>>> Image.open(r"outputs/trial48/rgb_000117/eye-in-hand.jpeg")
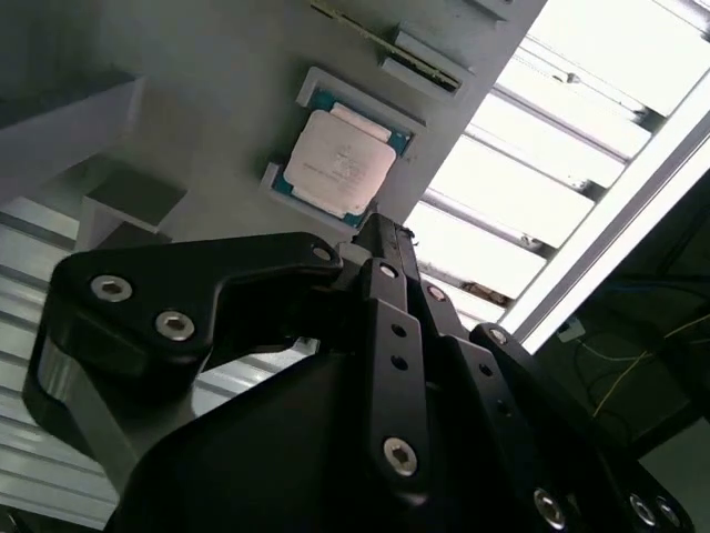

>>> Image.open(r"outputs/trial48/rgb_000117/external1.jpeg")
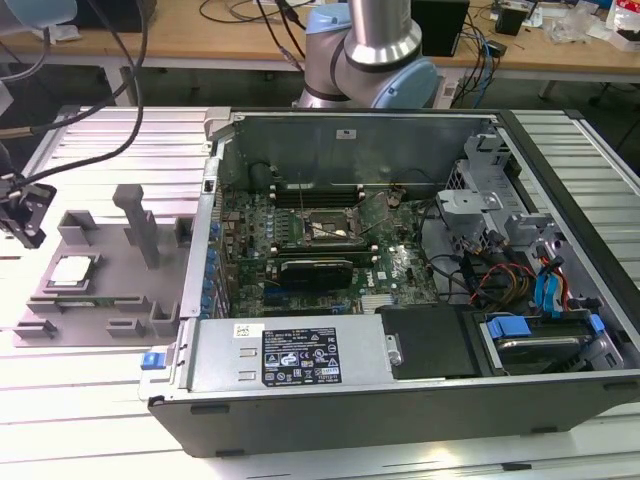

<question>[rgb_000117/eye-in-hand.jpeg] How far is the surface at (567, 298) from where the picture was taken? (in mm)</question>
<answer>I'd estimate 260 millimeters.</answer>
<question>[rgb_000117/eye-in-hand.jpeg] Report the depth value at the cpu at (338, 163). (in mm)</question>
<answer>202 millimeters.</answer>
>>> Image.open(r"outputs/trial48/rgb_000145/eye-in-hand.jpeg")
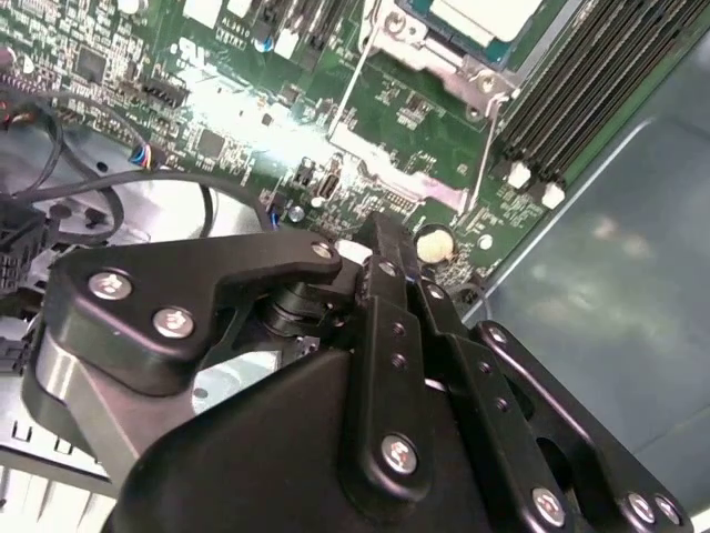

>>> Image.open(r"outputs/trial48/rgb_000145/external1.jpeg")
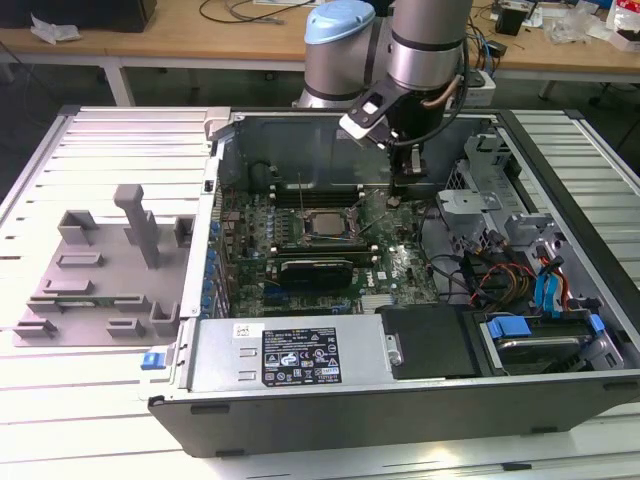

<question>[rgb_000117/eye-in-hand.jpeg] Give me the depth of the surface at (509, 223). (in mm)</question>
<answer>Around 237 millimeters.</answer>
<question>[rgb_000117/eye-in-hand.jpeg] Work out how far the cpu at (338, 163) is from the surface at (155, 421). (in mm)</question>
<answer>Somewhere around 154 millimeters.</answer>
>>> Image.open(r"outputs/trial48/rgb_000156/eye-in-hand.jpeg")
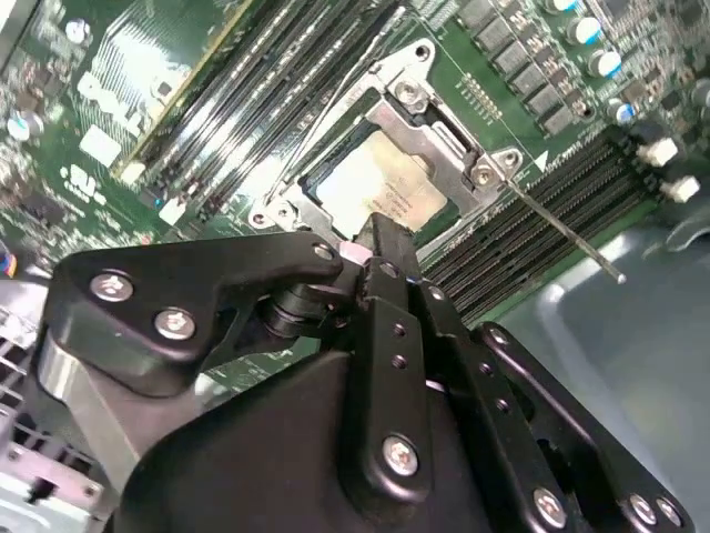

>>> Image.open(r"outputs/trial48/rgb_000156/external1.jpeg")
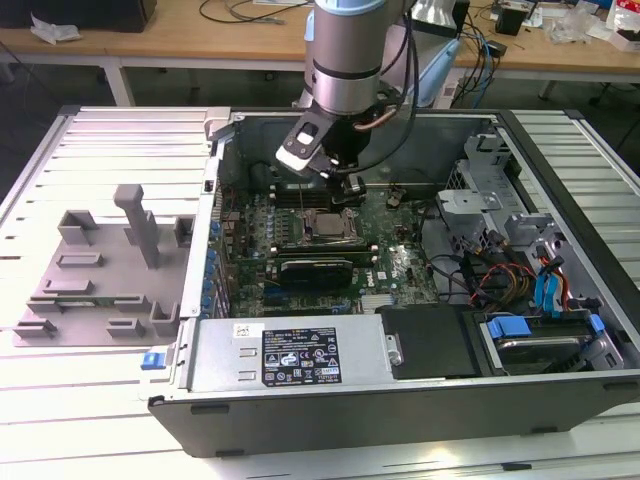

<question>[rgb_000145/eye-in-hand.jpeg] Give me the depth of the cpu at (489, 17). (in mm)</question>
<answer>It's 174 millimeters away.</answer>
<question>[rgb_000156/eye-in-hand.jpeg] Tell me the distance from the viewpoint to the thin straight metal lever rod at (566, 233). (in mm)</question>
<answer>198 millimeters.</answer>
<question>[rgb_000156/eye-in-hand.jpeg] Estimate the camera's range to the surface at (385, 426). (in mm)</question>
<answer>Close to 66 millimeters.</answer>
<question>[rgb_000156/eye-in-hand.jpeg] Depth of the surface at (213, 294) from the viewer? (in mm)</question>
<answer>Roughly 80 millimeters from the viewpoint.</answer>
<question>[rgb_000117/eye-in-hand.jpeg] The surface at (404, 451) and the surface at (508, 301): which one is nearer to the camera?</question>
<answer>The surface at (404, 451) is nearer.</answer>
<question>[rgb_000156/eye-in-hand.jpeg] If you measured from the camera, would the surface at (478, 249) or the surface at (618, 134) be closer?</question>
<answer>That would be the surface at (618, 134).</answer>
